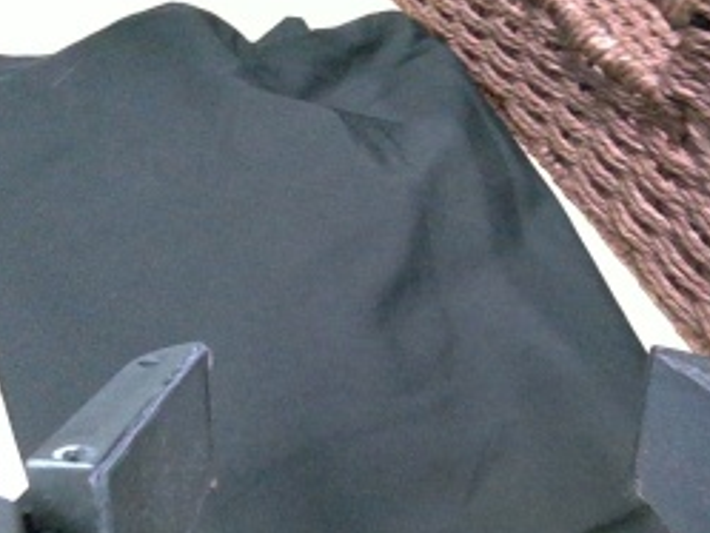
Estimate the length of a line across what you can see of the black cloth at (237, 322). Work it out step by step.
Actual span ≈ 20.6 cm
Edge pixels: (5, 402), (561, 213)
Span in pixels = sqrt((561 - 5)^2 + (402 - 213)^2) = 587 px
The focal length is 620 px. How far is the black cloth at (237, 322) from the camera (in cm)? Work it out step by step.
Depth = focal length * actual span / span in pixels = 620 * 20.6 / 587 = 21.8 cm
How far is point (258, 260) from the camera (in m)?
0.201
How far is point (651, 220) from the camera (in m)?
0.222
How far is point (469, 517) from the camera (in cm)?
17.1
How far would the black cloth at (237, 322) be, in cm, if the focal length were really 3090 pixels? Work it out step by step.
Depth = focal length * actual span / span in pixels = 3090 * 20.6 / 587 = 108.4 cm
